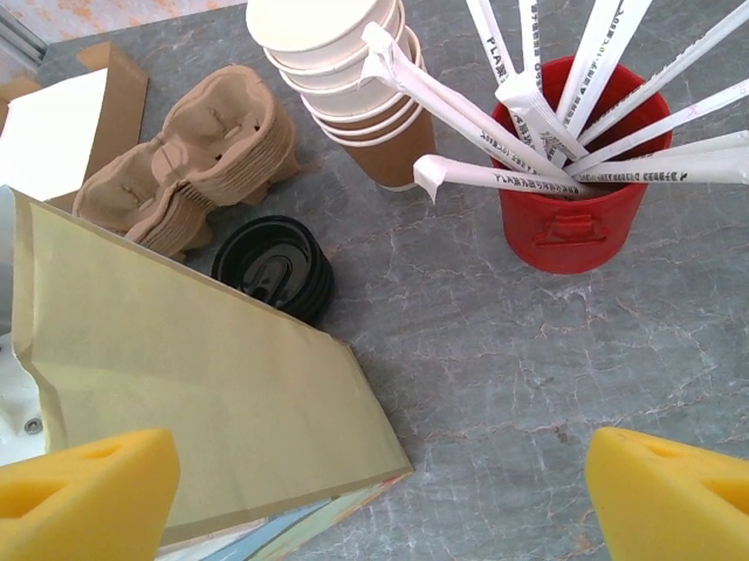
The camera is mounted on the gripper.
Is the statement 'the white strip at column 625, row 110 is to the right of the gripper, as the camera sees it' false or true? True
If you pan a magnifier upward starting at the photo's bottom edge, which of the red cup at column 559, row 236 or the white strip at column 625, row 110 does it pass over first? The red cup
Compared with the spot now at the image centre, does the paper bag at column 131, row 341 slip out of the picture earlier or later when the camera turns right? Earlier
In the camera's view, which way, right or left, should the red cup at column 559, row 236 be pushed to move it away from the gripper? Right
